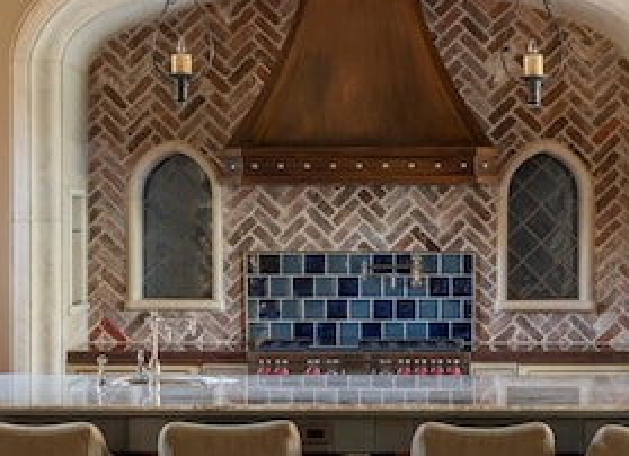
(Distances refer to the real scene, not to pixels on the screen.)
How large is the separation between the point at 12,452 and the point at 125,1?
3.60m

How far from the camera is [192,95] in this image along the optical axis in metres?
8.66

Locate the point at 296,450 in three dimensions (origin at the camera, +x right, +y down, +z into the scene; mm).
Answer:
(-60, 741, 4866)

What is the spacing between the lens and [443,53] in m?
8.65

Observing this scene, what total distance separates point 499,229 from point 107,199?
235 cm

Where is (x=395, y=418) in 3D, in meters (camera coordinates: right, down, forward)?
(0.28, 0.66, 5.04)

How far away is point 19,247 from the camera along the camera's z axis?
7.74 meters

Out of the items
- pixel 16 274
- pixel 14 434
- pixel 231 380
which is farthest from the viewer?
pixel 16 274

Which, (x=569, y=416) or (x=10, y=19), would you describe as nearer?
(x=569, y=416)

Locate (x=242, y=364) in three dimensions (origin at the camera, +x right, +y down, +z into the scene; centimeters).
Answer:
(-42, 80, 857)

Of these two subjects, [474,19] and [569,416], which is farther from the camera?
[474,19]

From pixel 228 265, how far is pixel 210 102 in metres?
0.98

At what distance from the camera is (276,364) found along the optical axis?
27.9ft

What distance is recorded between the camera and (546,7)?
8189 mm

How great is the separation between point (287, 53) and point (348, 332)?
173 centimetres

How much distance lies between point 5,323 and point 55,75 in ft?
4.45

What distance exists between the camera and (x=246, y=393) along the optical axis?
17.7 ft

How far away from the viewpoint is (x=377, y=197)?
8.72 meters

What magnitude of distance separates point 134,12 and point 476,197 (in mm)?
2289

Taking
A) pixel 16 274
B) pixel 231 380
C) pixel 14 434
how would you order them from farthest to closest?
pixel 16 274 > pixel 231 380 > pixel 14 434

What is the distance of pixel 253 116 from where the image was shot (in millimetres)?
8336

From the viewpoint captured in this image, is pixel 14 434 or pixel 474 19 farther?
pixel 474 19

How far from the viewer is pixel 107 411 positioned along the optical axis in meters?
5.06
